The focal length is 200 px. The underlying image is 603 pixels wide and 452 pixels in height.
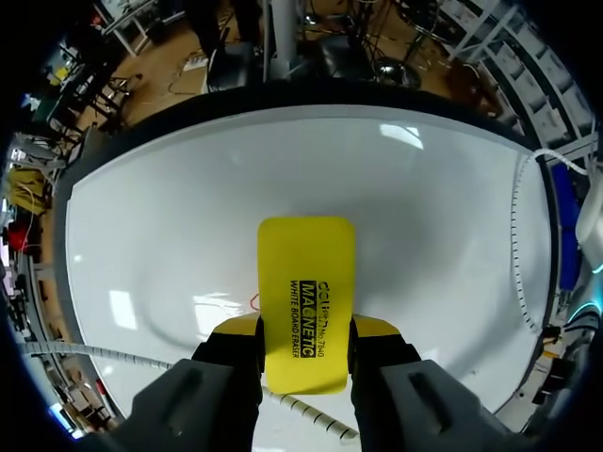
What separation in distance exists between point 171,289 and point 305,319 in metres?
0.126

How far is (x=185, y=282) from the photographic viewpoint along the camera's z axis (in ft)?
0.456

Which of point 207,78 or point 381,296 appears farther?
point 207,78

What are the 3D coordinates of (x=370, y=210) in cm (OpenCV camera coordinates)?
(4.9, -1.5, 14.6)

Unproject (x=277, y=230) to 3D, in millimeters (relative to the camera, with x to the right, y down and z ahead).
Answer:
(-14, 0, 93)

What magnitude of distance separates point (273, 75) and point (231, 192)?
79.4 cm

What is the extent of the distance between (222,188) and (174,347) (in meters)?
0.157

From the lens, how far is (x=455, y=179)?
0.495 ft

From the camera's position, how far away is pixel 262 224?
9.4cm

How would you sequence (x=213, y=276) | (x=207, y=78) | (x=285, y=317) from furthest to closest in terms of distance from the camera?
1. (x=207, y=78)
2. (x=213, y=276)
3. (x=285, y=317)

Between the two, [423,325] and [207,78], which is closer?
[423,325]

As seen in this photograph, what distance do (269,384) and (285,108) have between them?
205mm

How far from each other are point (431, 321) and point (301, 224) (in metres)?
0.152

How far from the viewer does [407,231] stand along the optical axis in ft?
0.479

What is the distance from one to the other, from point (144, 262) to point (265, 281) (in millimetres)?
140

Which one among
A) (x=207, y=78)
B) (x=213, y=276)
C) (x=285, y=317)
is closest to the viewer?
(x=285, y=317)

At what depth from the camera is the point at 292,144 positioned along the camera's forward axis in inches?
5.83

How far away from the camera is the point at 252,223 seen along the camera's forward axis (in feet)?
0.471

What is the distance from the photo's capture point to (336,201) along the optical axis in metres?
0.146

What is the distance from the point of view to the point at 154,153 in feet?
0.477

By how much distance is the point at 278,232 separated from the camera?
9.3 cm

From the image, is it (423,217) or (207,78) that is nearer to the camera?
(423,217)

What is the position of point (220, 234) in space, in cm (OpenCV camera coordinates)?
(-6.6, 0.3, 14.2)
